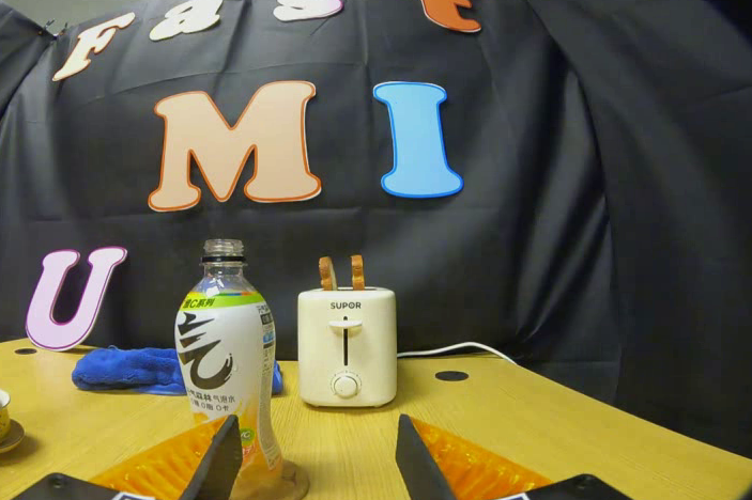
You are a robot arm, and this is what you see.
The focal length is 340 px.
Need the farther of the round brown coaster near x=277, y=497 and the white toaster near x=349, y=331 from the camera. the white toaster
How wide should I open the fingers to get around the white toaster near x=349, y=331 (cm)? approximately 12.1 cm
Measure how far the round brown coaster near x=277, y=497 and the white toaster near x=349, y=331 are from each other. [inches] approximately 9.1 in
